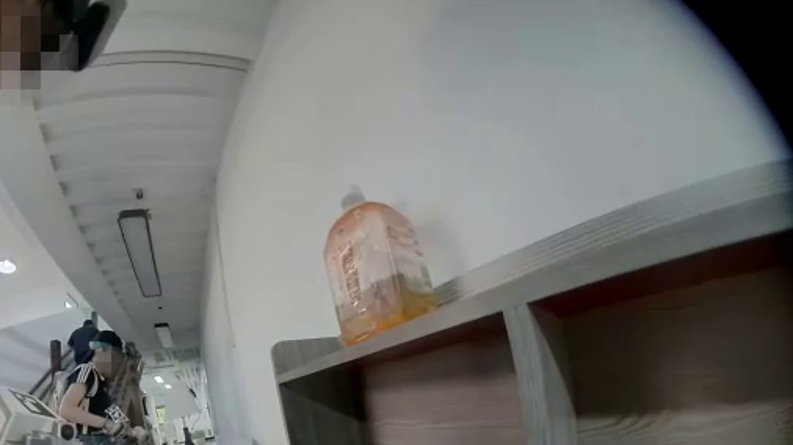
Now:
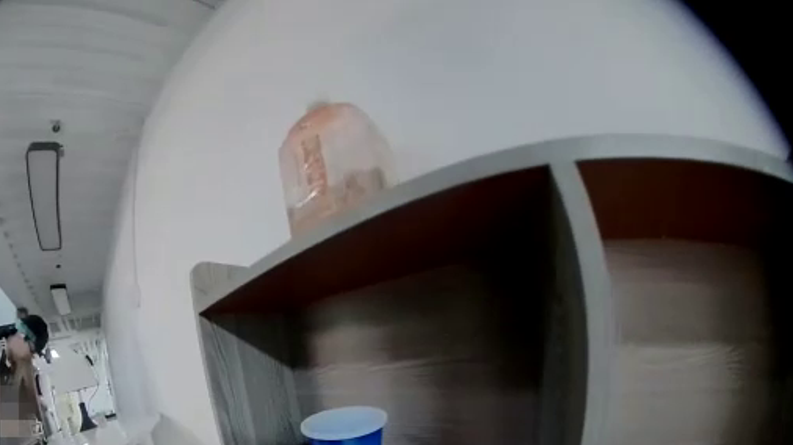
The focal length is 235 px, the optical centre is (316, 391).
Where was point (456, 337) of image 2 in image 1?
[489, 404]
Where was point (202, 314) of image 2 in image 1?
[282, 384]
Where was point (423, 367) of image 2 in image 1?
[463, 428]
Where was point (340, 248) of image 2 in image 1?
[369, 357]
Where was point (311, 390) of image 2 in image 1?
[372, 439]
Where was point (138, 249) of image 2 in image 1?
[228, 300]
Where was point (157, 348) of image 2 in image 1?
[250, 386]
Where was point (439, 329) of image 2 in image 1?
[474, 396]
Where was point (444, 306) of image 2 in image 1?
[477, 375]
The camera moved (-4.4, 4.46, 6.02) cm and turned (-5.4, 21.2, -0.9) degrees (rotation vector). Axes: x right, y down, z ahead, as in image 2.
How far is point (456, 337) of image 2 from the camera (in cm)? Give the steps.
Same point in image 1: (489, 404)
Lens distortion: too large to triangulate
Depth ≈ 20.3 cm
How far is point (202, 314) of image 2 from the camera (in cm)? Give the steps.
Same point in image 1: (282, 384)
Lens distortion: too large to triangulate
Depth ≈ 24.7 cm
